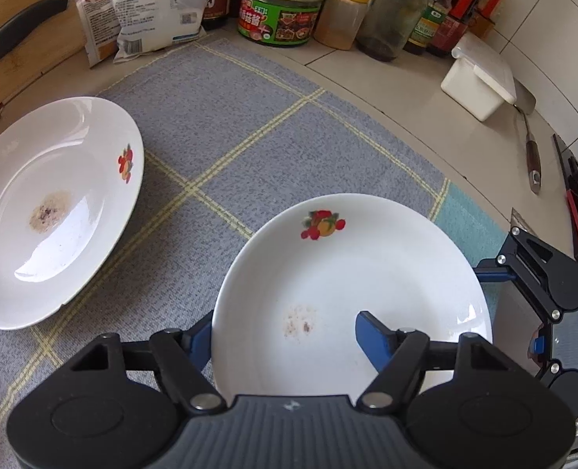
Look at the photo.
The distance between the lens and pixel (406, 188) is 24cm.
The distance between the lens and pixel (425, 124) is 30cm.
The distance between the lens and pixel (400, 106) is 30cm.
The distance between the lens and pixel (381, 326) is 12cm.
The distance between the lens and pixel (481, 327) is 15cm.
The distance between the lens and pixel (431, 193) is 24cm.
